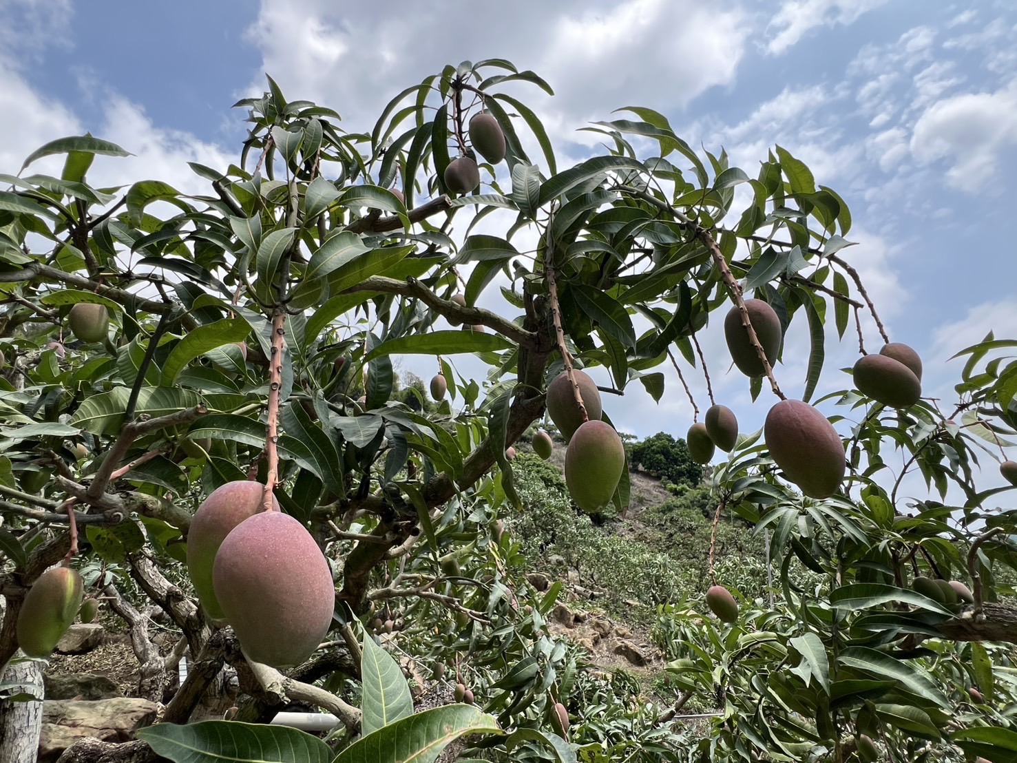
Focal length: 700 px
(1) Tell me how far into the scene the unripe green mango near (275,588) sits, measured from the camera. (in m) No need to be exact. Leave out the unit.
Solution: 0.50
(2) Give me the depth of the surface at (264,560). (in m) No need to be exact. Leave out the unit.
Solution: 0.50
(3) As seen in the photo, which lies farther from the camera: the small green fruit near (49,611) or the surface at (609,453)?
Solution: small green fruit near (49,611)
